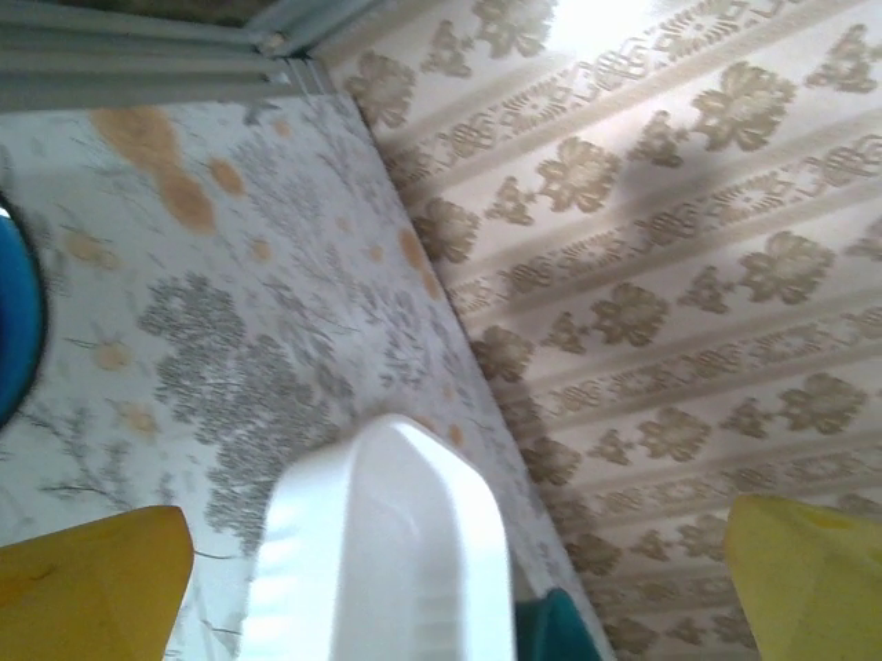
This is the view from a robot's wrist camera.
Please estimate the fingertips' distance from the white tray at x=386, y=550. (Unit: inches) 10.4 inches.
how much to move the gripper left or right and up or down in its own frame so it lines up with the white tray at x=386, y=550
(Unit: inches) Left 1.6 inches, down 7.8 inches.
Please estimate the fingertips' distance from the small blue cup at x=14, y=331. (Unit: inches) 4.2 inches.
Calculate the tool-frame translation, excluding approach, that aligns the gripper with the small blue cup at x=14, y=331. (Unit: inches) Left 3.8 inches, up 0.8 inches.
